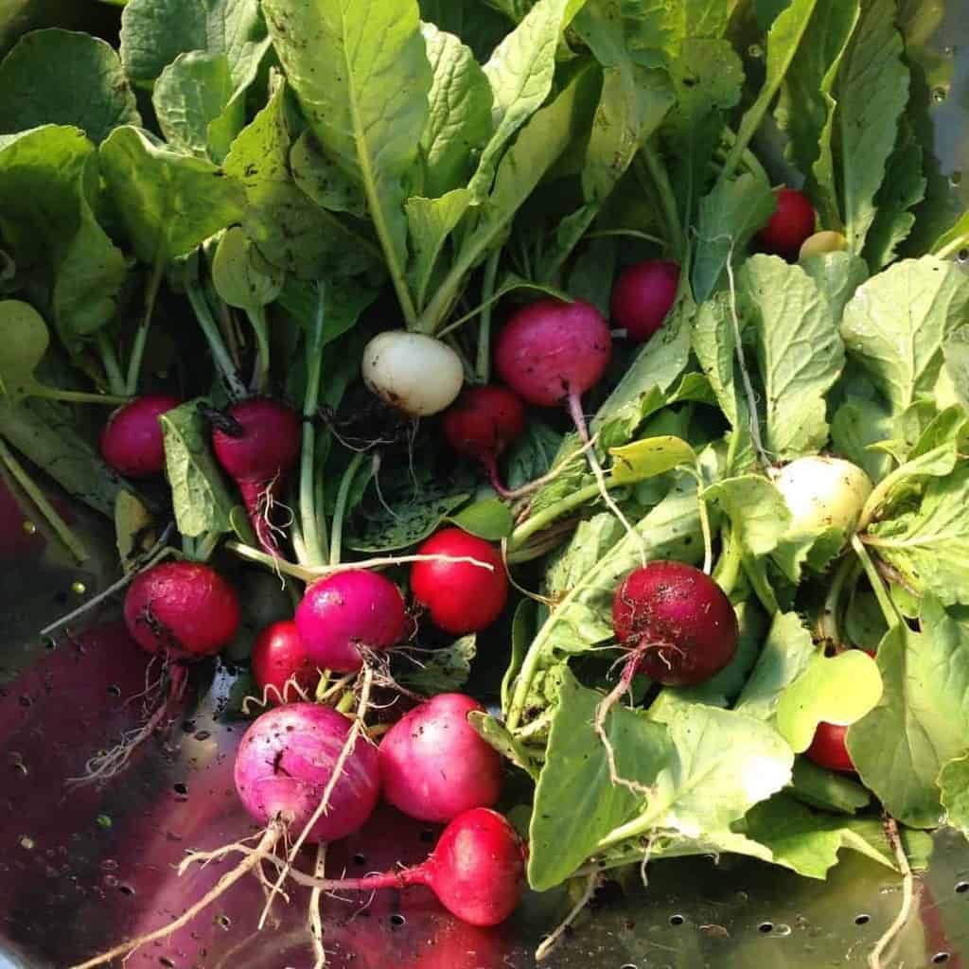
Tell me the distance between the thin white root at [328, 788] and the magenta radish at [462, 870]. 42 millimetres
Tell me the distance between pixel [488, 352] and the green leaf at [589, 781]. 157 millimetres
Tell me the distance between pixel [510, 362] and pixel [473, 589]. 76 millimetres
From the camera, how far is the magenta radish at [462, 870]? 394 millimetres
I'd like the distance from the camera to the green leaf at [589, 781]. 369 millimetres
